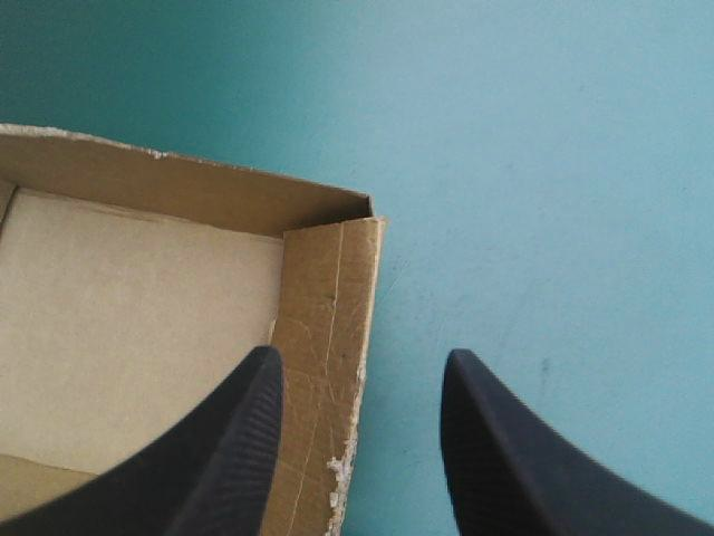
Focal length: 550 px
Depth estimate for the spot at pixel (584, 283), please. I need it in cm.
It's about 38.0 centimeters away.
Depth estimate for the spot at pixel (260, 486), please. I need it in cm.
It's about 10.3 centimeters away.
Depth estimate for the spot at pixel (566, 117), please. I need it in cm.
It's about 41.2 centimeters away.
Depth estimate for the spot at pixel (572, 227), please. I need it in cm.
It's about 39.0 centimeters away.
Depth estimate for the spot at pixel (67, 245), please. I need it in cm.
It's about 37.0 centimeters away.
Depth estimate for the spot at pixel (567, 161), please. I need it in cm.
It's about 40.3 centimeters away.
